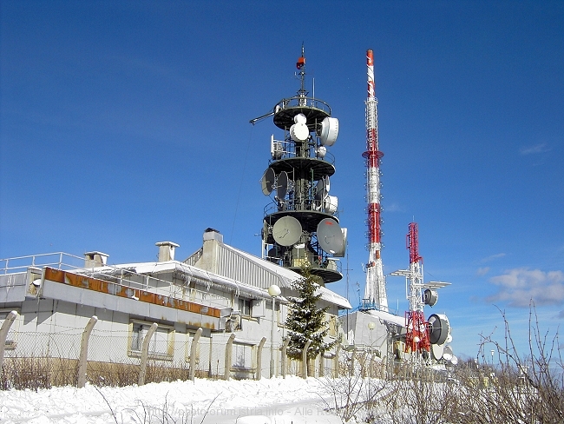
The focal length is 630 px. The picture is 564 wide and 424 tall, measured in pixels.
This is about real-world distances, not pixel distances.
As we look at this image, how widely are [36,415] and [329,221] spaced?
3760cm

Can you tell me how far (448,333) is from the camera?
64188 mm

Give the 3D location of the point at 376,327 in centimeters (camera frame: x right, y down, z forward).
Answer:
(834, 1026, 5597)

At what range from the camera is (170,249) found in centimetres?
3388

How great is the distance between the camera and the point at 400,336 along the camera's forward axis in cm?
6100

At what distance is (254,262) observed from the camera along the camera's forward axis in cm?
4084

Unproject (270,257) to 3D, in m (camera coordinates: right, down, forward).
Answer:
(-0.94, 3.66, 50.78)

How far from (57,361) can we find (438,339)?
49.7 meters

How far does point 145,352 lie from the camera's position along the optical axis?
17.0m

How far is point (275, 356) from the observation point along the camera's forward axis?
34.8 metres

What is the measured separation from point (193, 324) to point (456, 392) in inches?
663

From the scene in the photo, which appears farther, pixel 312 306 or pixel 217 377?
pixel 312 306

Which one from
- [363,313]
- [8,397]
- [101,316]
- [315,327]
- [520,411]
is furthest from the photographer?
[363,313]

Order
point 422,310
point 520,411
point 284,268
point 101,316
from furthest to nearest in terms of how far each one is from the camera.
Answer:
point 422,310 > point 284,268 > point 101,316 > point 520,411

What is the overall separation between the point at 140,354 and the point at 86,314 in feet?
10.0

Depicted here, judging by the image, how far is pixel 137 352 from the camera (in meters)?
24.3

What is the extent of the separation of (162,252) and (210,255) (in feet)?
24.8

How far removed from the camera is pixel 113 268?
90.5ft

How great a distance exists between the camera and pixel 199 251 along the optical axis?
4247 centimetres

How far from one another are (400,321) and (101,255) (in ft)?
145

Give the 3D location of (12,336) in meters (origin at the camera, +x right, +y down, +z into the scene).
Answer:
(-9.13, 4.22, 21.41)

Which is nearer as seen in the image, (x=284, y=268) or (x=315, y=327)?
(x=315, y=327)

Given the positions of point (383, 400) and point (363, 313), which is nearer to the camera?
point (383, 400)
